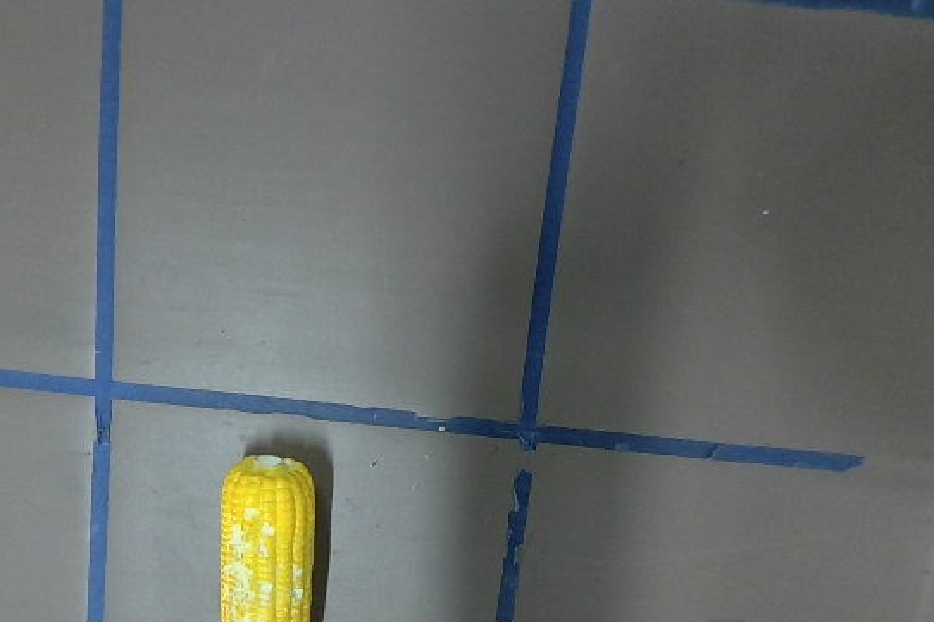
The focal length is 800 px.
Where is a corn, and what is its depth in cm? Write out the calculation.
Position in the image: (267, 512)
Edge pixels: (221, 611), (309, 611)
Size in pixels = 309 − 221 = 88 px
Real size ≈ 4.6 cm
Depth = focal length × real size / size in pixels = 800 × 4.6 / 88 = 41.8 cm
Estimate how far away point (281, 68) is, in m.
0.41
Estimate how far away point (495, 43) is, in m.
0.41
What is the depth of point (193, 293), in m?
0.44
